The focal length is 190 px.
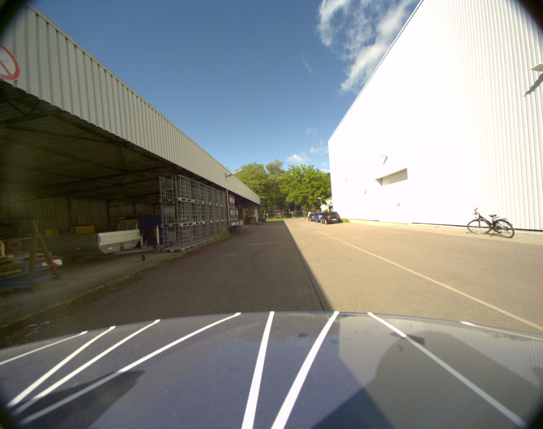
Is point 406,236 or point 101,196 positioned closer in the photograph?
point 406,236

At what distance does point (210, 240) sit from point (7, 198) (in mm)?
14777

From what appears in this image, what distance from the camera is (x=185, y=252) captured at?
29.0 ft

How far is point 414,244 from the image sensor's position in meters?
8.10

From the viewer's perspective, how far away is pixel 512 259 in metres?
5.21

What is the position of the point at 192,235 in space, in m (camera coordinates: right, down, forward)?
(-3.99, 0.94, 9.48)

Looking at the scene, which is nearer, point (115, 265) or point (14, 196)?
point (115, 265)

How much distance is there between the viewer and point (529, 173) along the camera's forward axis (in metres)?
7.51

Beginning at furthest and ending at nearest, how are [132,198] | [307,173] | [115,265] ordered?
[307,173] → [132,198] → [115,265]

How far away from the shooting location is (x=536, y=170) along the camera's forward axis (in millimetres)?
7324

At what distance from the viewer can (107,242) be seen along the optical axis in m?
6.52

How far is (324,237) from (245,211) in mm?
23131

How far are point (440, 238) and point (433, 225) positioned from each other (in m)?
4.47

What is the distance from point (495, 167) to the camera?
8.67 m

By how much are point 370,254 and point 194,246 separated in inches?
326

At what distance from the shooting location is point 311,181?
5231 cm

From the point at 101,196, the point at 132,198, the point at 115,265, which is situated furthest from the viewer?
the point at 132,198

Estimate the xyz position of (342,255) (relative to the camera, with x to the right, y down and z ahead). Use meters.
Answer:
(2.70, 1.49, 7.33)

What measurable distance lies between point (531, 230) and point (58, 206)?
29.7 metres

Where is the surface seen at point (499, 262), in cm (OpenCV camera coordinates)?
(614, 124, 516)

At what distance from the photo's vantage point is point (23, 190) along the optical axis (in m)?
13.4

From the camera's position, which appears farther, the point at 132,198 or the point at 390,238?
the point at 132,198

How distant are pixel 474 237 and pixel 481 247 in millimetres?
2184
